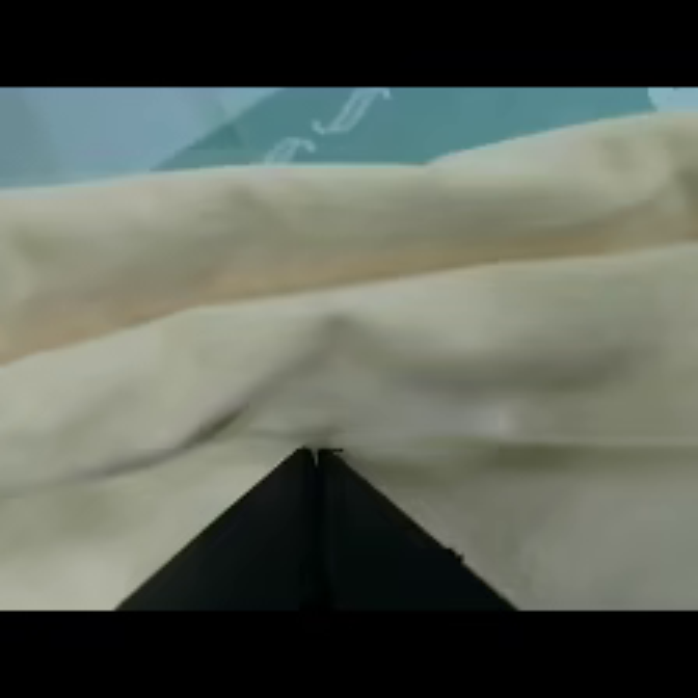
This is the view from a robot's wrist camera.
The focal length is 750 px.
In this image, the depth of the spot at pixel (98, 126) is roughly 20.9 cm.
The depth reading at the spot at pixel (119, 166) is 21.4 cm.
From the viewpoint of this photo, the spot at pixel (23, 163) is 20.0 cm away.
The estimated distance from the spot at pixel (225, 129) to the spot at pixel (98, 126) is 4.0 cm.
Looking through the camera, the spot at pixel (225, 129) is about 23.1 cm away.
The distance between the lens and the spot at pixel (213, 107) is 22.8 cm.
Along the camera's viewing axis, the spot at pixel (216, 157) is 23.0 cm out.
